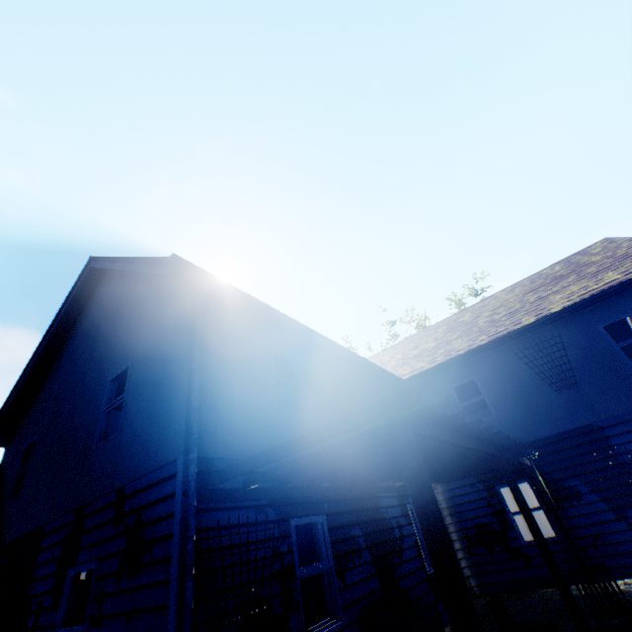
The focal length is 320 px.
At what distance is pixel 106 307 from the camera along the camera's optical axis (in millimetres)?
9523

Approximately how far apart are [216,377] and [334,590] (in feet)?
13.9

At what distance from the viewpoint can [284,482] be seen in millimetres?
5559

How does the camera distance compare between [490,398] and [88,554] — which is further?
[490,398]

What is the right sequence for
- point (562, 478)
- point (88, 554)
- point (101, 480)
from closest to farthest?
1. point (88, 554)
2. point (101, 480)
3. point (562, 478)

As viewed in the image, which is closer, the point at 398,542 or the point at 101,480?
the point at 101,480

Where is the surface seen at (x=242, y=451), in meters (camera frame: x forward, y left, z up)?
(5.38, 1.25, -2.31)

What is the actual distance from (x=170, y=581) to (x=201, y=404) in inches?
87.9

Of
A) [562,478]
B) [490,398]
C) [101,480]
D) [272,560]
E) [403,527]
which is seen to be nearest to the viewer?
[272,560]

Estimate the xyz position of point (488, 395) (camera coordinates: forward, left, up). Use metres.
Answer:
(11.34, -6.18, -2.85)

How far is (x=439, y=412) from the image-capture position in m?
3.66

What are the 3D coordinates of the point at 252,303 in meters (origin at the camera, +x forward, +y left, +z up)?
(7.16, 1.44, 0.28)

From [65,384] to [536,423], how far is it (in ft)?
47.5

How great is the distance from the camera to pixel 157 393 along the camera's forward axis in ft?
18.6

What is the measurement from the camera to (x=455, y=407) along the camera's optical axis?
1184 centimetres

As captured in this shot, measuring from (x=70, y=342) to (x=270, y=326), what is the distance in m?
7.53

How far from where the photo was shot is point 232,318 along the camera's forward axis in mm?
6914

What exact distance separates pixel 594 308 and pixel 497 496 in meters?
6.90

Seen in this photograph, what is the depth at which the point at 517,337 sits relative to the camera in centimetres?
1142

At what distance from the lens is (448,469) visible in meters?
8.30

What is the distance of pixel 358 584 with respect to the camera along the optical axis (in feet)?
19.7

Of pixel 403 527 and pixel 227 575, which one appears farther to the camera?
pixel 403 527

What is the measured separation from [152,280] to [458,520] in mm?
12007
